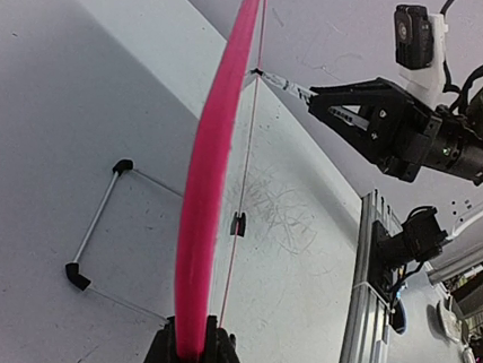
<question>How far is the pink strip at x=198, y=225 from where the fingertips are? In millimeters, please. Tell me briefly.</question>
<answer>The gap between the jaw tips and the pink strip at x=198, y=225 is about 45 mm.</answer>
